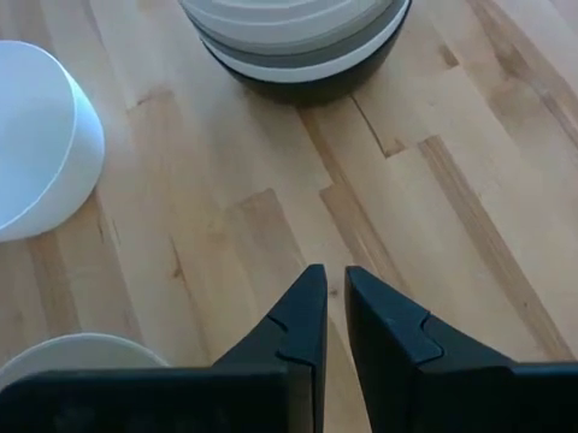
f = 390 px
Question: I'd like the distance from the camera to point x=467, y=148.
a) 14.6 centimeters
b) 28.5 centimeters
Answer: b) 28.5 centimeters

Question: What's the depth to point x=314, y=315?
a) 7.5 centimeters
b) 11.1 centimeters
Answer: a) 7.5 centimeters

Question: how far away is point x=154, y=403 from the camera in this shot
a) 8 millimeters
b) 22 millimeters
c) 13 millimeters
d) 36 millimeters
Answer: d) 36 millimeters

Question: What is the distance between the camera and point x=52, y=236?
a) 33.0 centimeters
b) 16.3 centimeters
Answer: a) 33.0 centimeters

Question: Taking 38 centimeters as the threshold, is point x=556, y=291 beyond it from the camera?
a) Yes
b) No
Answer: b) No

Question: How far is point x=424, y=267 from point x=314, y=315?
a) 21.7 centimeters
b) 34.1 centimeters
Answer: a) 21.7 centimeters

